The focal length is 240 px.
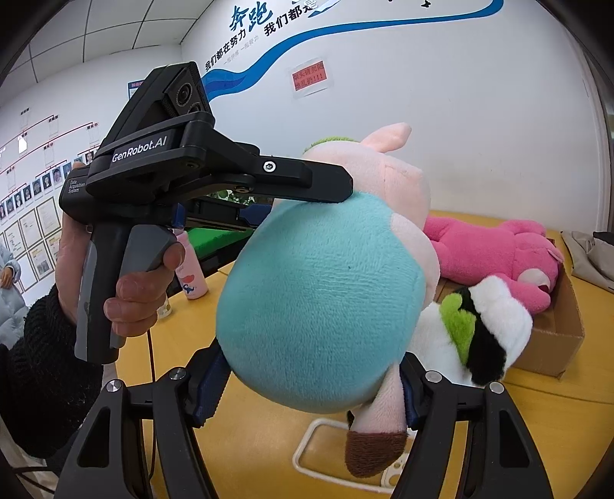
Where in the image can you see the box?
[557, 342]

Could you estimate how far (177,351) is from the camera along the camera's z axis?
39.1 centimetres

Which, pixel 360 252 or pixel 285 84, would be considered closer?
pixel 360 252

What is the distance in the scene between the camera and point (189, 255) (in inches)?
21.14

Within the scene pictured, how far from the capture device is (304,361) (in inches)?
3.14

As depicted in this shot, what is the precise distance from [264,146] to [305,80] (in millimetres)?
524

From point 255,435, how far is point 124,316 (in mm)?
218

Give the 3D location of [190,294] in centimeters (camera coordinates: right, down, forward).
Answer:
(-28.7, 7.5, 54.7)

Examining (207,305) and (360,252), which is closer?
(360,252)

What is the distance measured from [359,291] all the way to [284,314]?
2.8cm

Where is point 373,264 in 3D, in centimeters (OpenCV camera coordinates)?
(2.5, 0.0, 8.4)

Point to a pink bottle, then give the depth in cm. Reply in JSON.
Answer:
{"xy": [192, 276], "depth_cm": 53.9}

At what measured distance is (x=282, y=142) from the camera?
4.171 ft

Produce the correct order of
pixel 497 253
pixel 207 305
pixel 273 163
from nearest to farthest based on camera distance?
pixel 273 163
pixel 497 253
pixel 207 305

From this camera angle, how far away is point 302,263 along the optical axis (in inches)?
3.41

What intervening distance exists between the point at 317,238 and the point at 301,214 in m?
0.016

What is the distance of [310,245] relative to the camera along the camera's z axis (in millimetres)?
89

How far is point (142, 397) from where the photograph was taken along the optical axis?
6.3cm

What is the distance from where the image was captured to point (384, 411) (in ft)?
0.225
